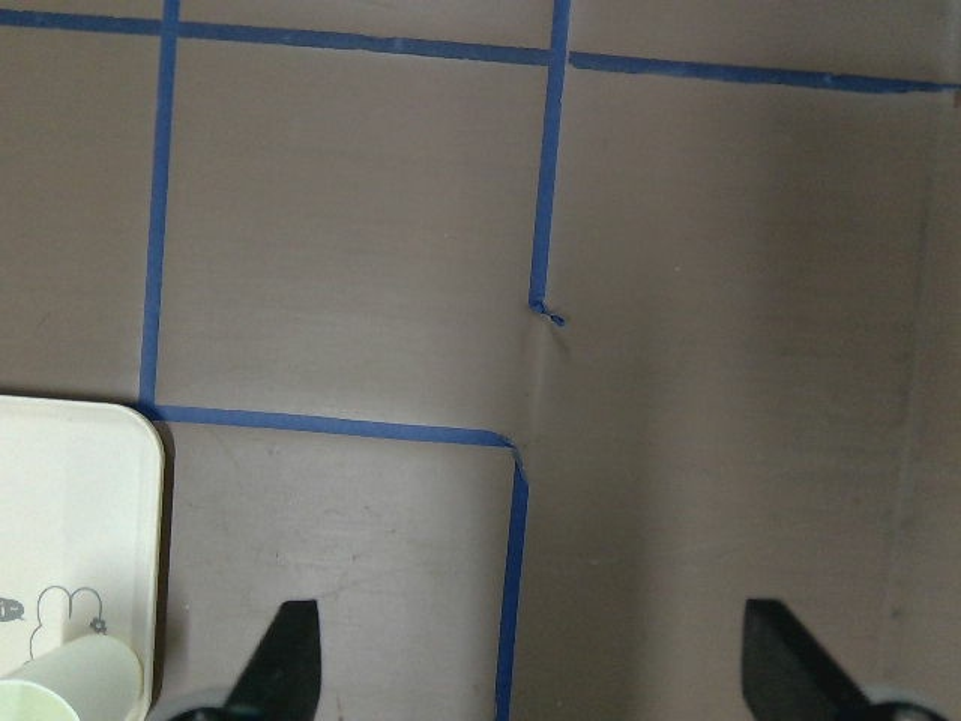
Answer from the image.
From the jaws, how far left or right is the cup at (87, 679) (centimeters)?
About 23.9 centimeters left, I think.
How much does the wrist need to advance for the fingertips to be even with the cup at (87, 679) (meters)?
About 0.216 meters along the axis.
